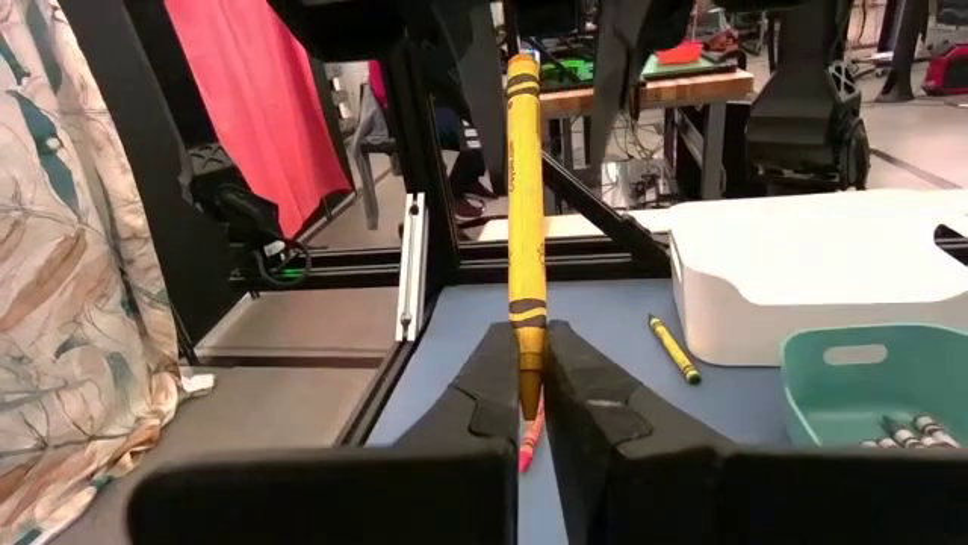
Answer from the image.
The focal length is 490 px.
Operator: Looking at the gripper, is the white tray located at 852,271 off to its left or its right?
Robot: right
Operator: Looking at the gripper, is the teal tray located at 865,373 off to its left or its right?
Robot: right
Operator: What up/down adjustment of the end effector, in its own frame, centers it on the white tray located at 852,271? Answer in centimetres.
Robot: 7.6 cm down
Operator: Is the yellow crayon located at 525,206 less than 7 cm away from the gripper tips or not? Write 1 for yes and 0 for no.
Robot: 1
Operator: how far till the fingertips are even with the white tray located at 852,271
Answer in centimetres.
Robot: 25.4 cm
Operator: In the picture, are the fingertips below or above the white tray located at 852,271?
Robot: below
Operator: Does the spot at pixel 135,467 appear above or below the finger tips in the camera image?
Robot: below
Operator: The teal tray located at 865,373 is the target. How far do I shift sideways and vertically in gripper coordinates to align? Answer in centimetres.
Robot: 22.0 cm right and 10.4 cm down
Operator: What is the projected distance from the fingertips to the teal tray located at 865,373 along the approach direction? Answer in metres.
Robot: 0.156 m
